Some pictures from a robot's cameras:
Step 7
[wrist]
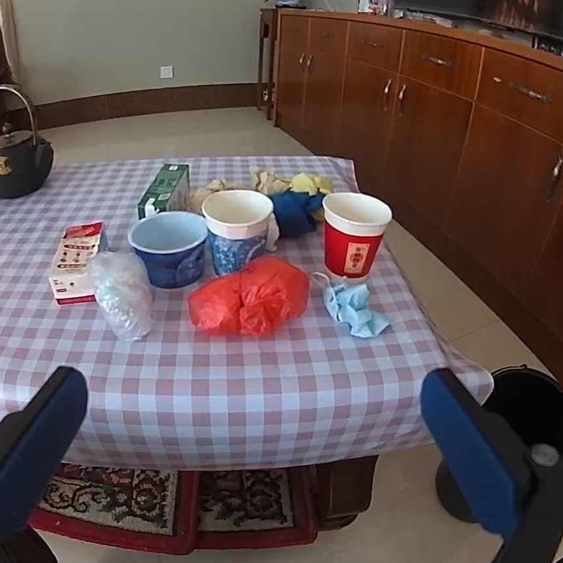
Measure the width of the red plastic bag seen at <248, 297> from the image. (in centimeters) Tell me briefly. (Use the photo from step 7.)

The red plastic bag seen at <248, 297>: about 6.5 cm.

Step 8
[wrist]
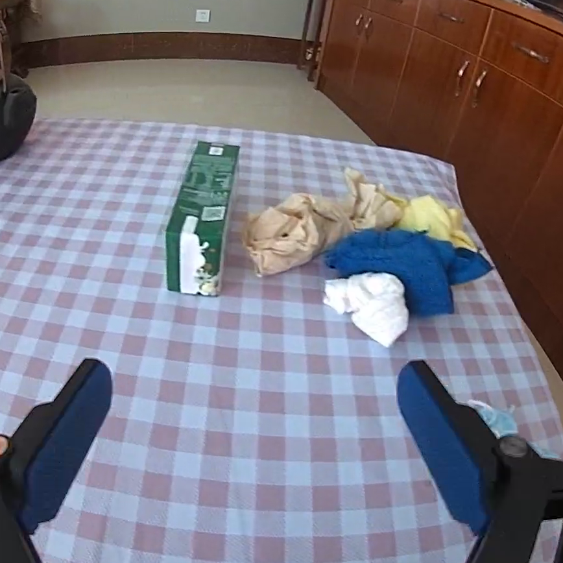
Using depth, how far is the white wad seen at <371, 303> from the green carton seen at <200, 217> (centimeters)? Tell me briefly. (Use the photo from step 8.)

12.4 cm or so.

